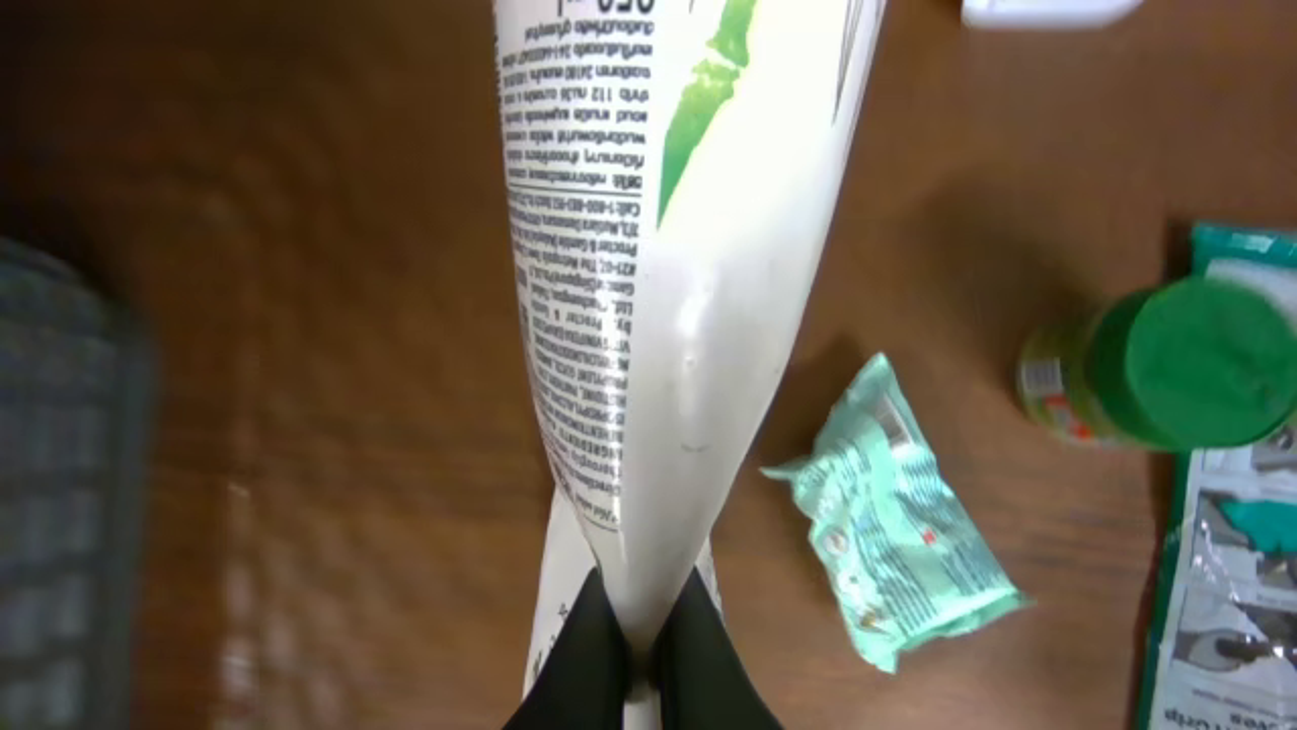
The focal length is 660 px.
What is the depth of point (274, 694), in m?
0.329
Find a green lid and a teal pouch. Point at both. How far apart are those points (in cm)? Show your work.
Green lid: at (1190, 357), depth ≈ 24.6 cm
Teal pouch: at (921, 585), depth ≈ 28.9 cm
Difference in the image plane ≈ 13.1 cm
Depth difference = 28.9 − 24.6 = 4.3 cm
Straight-line distance = √(difference in the image plane² + depth difference²) = √(13.1² + 4.3²) = 13.8 cm
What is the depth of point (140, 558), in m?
0.337
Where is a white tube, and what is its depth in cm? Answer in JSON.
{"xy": [681, 102], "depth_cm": 6.8}
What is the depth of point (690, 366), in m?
0.077
